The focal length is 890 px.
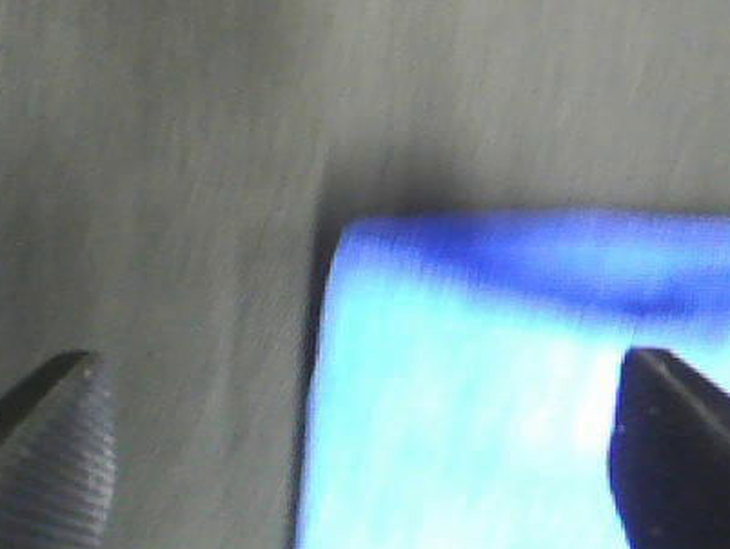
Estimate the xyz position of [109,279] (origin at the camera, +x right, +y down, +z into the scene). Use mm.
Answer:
(-69, 1, 244)

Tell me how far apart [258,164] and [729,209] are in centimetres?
16.3

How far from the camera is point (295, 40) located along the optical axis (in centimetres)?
24.9

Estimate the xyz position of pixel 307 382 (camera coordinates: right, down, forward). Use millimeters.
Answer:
(-17, 31, 267)

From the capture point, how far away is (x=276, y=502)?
0.271 meters

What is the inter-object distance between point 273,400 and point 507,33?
0.428 feet

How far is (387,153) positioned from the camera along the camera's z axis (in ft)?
0.862

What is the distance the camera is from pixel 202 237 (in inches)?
9.84

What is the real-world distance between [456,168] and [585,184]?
4.5 cm

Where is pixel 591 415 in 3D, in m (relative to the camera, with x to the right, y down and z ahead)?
(0.060, 0.037, 0.244)

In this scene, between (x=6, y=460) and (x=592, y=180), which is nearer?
(x=6, y=460)

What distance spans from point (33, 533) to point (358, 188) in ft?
0.576

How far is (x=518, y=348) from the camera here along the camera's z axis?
9.20 inches

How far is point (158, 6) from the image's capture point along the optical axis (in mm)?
235

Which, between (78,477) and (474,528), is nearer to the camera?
(78,477)

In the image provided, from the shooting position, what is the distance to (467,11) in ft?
0.865

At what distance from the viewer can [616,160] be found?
288mm

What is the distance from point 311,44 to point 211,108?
3.4cm

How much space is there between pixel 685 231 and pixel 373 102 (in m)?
0.117

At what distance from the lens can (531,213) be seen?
0.281 m
